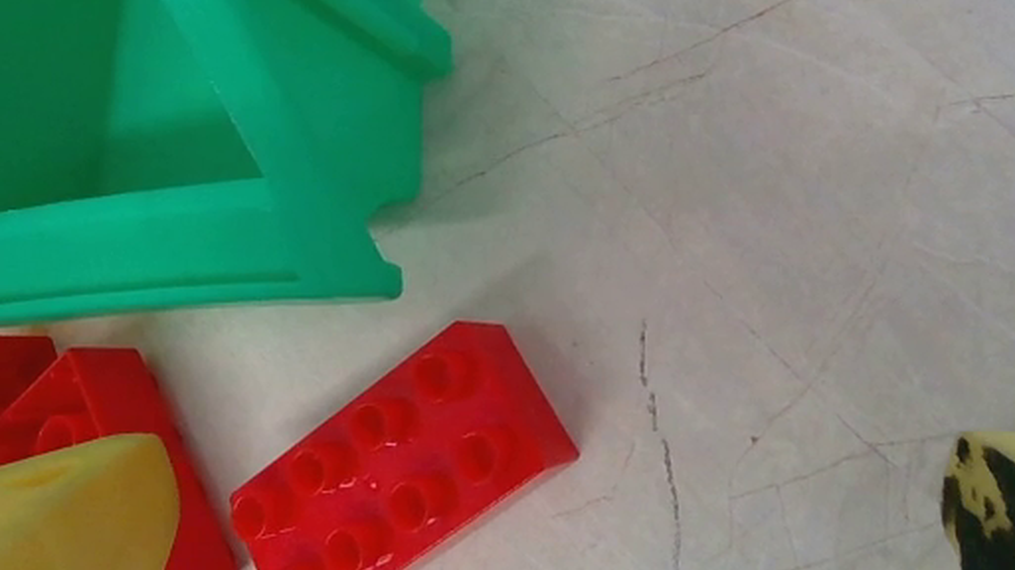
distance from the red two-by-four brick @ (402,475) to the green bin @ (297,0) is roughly 8.8 cm
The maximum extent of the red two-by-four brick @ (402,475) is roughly 6.6 cm.
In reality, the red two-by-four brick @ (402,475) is 3.1 cm wide.
